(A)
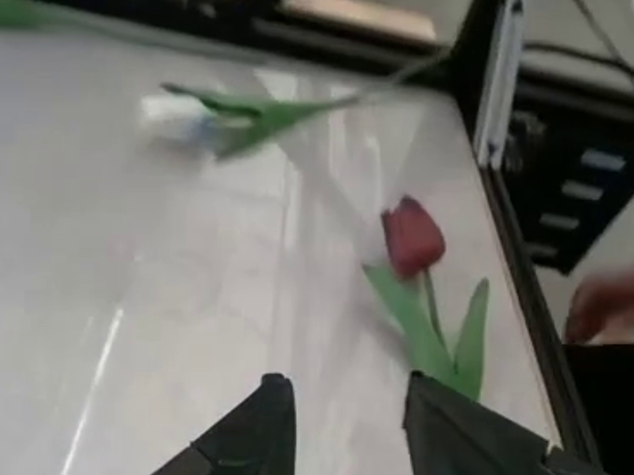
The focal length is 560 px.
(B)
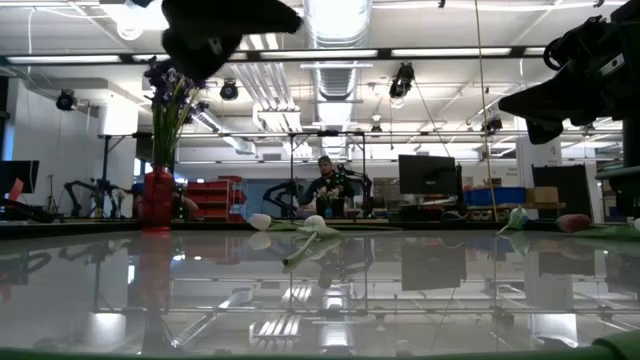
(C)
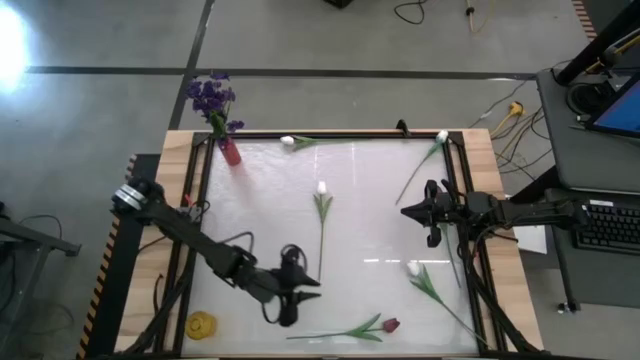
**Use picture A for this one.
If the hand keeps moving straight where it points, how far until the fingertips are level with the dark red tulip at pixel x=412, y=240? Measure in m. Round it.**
0.23

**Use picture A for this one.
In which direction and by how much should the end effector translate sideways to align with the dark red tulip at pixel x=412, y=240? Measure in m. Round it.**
0.05 to the right

